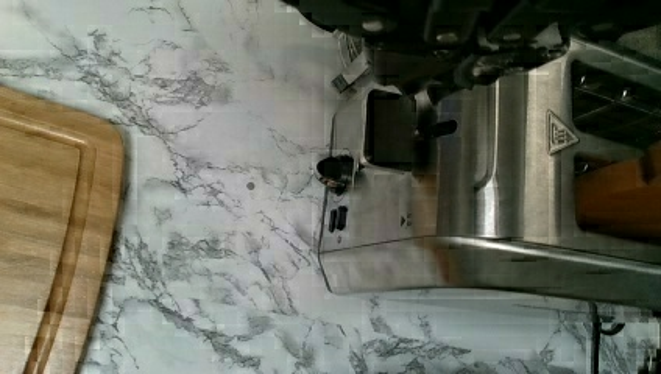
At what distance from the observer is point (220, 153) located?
1.170 ft

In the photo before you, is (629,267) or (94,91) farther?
(94,91)

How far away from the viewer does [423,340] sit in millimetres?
387

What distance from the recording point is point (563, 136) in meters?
0.225

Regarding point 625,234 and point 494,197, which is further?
point 625,234

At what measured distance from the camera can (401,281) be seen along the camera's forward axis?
0.828ft

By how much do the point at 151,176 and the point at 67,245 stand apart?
6.9cm

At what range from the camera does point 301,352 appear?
0.350 meters

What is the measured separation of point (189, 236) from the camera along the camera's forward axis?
338 millimetres

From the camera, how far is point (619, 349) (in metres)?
0.459

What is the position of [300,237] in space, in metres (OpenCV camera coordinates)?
(-0.029, 0.042, 0.367)

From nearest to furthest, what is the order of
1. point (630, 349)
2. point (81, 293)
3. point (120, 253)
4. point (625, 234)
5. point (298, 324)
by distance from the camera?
1. point (625, 234)
2. point (81, 293)
3. point (120, 253)
4. point (298, 324)
5. point (630, 349)

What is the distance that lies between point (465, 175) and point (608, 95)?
125 millimetres

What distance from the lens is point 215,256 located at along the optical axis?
0.342 meters

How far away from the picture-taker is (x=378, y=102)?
0.232 metres

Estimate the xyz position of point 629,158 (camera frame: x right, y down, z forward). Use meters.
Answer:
(0.147, -0.012, 0.244)

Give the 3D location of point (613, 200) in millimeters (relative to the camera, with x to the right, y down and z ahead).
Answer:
(136, 9, 238)

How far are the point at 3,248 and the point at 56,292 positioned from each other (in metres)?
0.039

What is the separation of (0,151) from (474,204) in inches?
10.87

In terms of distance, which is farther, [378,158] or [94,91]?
[94,91]

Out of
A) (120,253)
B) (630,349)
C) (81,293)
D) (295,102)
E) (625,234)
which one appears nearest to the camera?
(625,234)

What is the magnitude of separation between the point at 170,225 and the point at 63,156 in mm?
79

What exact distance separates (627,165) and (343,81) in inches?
8.79
